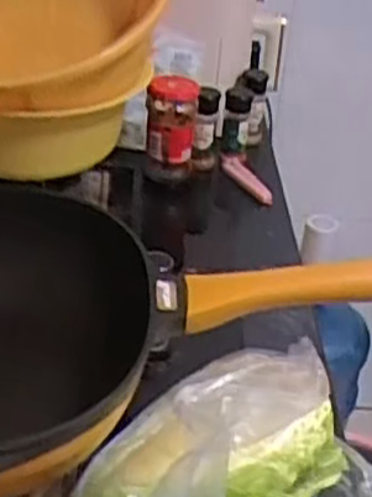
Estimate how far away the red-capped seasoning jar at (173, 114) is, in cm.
104.7
